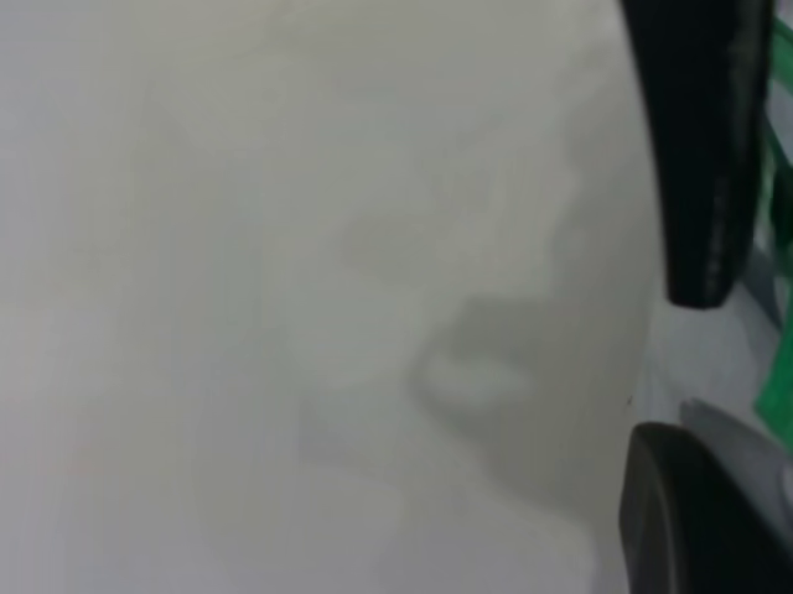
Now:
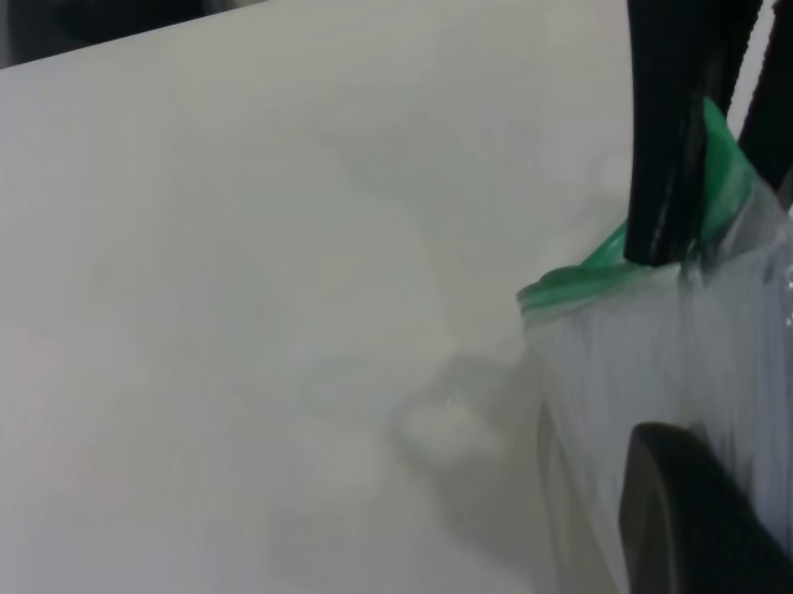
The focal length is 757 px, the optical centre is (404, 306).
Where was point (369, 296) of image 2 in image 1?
[357, 235]
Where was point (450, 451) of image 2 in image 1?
[465, 402]
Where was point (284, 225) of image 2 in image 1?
[254, 165]
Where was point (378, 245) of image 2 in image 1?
[359, 174]
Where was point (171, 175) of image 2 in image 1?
[125, 122]
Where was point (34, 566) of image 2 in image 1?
[57, 577]
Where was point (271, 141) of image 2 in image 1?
[226, 65]
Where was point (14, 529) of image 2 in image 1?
[31, 541]
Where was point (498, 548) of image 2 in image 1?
[529, 504]
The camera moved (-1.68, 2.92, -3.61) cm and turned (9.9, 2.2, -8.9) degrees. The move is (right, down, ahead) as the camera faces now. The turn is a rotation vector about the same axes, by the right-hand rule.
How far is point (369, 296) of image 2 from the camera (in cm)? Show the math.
In image 1: (357, 235)
Lens distortion: small
With the camera's turn undone = (357, 235) rotated by (-9.9, -2.2, 8.9) degrees = (329, 357)
Disparity in y = 357 - 296 = 61 px
Pixels from centre = 357 - 306 = 51 px
Depth = (focal length · move down - pixels from centre · move ahead) / disparity = (757 · 2.92 - 51 · (-3.61)) / 61 = (2210.44 - (-184.11)) / 61 = 2394.55 / 61 = 39.3 cm
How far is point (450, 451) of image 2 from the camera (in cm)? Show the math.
In image 1: (465, 402)
Lens distortion: small
With the camera's turn undone = (465, 402) rotated by (-9.9, -2.2, 8.9) degrees = (411, 545)
Disparity in y = 545 - 451 = 94 px
Pixels from centre = 545 - 306 = 239 px
Depth = (focal length · move down - pixels from centre · move ahead) / disparity = (757 · 2.92 - 239 · (-3.61)) / 94 = (2210.44 - (-862.79)) / 94 = 3073.23 / 94 = 32.7 cm
